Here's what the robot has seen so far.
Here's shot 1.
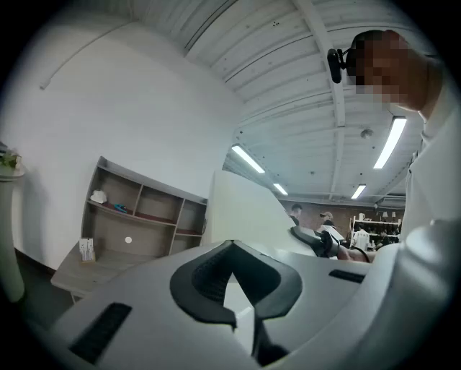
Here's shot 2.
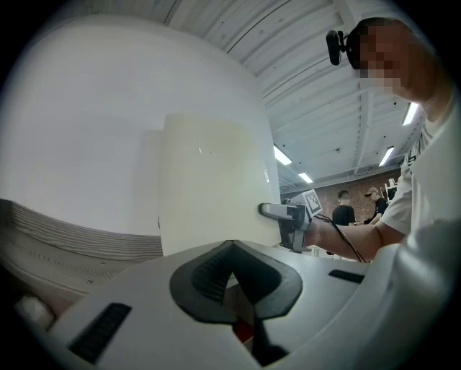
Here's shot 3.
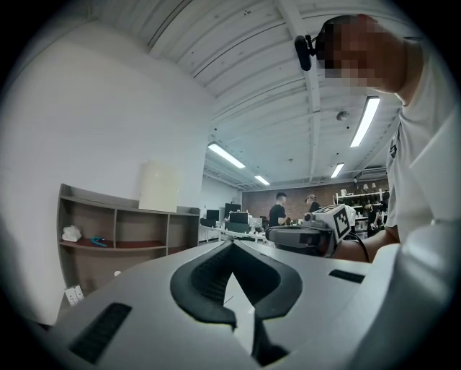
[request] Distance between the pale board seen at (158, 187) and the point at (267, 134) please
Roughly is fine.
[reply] 2.3 meters.
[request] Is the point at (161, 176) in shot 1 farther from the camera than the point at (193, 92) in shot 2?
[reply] Yep.
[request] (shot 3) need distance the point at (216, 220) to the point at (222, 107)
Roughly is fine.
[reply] 3.1 meters.
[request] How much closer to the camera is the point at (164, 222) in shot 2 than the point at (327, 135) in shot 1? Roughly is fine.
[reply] 1.4 meters.
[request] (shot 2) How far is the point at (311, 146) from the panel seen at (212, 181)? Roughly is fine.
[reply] 3.0 meters.
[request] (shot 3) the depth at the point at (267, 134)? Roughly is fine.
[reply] 2.2 meters.
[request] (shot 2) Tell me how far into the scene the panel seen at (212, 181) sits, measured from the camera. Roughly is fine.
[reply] 0.2 meters.
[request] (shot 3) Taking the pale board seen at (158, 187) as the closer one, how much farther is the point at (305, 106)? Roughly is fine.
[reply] 0.8 meters.
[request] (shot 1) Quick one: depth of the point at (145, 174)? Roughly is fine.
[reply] 0.7 meters.
